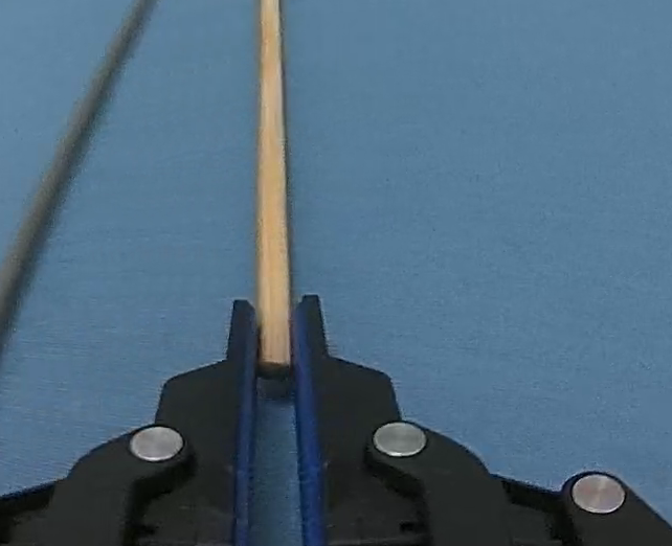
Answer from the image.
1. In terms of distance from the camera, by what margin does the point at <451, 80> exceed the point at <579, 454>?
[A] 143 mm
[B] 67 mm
B
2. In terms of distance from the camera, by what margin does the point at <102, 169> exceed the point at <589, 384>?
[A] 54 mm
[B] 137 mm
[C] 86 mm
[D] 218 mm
A
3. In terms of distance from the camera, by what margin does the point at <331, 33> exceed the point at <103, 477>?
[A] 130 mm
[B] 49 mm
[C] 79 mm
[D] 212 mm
A
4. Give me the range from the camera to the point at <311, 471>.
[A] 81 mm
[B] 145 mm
A
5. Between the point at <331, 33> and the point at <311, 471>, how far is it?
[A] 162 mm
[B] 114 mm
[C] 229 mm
A
